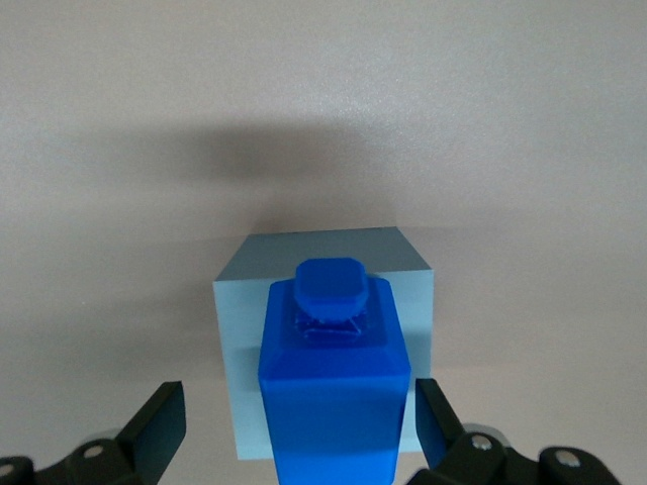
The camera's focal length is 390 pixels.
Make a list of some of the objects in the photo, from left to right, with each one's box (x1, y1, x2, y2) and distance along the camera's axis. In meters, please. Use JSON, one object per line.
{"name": "light blue box", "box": [213, 227, 434, 460], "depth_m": 0.161}
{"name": "blue plastic bottle", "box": [259, 258, 410, 485], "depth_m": 0.115}

